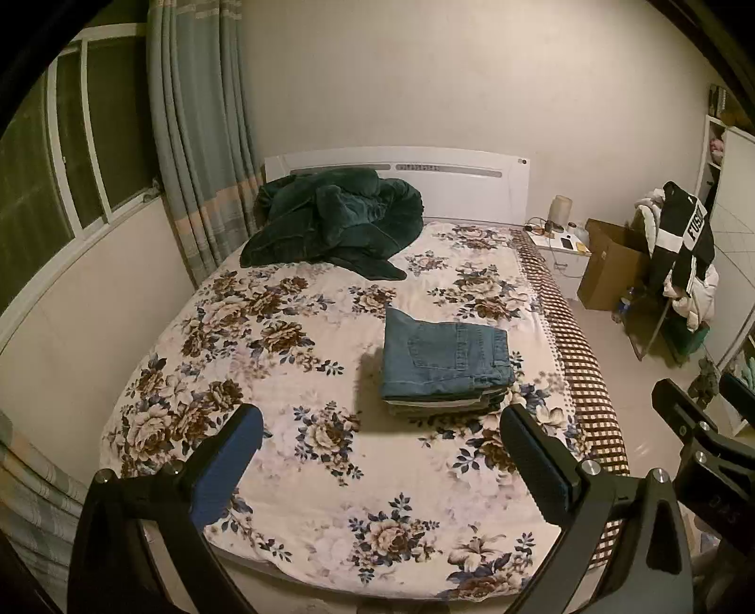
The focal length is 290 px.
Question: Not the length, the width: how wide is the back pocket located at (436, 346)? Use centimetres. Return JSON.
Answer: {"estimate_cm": 15.0}

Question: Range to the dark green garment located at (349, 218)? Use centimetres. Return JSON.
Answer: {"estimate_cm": 132.8}

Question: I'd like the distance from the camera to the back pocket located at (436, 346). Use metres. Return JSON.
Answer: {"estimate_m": 0.713}

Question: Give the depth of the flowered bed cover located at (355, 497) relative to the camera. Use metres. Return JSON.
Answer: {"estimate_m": 0.620}

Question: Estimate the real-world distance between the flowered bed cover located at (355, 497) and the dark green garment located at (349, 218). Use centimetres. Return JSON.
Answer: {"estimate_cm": 116.9}

